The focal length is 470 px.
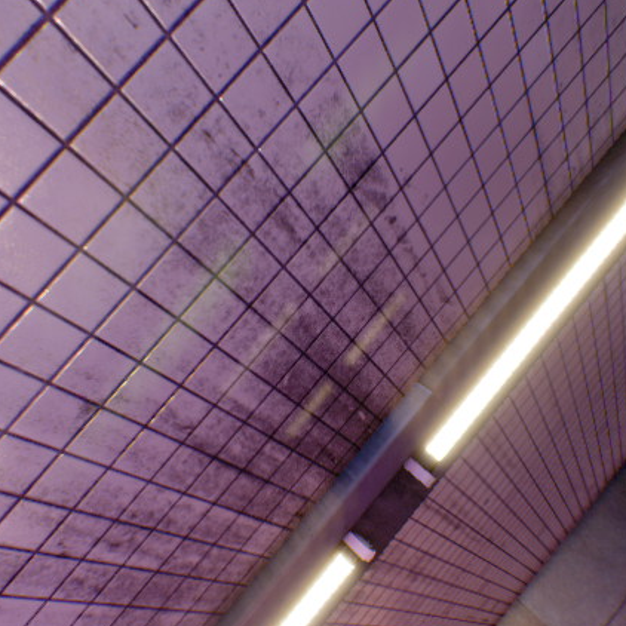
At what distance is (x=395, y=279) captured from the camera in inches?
61.9

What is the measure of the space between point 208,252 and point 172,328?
8.1 inches

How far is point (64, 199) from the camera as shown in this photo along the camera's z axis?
924mm

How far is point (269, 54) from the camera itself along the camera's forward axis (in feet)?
3.40

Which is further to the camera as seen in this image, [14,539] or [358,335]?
[358,335]

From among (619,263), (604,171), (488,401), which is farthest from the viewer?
(619,263)

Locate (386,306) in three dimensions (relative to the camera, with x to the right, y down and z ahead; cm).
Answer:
(25, -2, 160)

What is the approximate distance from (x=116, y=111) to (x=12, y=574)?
114cm

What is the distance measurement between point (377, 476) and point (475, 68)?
1453mm

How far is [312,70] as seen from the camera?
1.11 meters

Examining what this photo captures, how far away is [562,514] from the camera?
175 inches

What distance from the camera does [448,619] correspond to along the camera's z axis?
3.70 metres

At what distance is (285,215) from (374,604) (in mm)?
2450

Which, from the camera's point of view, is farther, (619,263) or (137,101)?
(619,263)

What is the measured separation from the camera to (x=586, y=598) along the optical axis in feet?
15.0

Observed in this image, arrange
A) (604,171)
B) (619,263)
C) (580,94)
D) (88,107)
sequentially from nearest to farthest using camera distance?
(88,107)
(580,94)
(604,171)
(619,263)

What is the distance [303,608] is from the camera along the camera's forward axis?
2.04 meters

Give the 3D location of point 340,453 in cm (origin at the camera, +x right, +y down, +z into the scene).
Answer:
(11, 55, 181)

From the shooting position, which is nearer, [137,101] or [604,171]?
[137,101]

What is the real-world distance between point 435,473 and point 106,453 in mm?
1683

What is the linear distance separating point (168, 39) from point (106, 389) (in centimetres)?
75

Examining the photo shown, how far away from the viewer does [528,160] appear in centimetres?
173

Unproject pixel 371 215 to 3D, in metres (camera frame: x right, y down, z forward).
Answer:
(0.17, -0.28, 1.39)
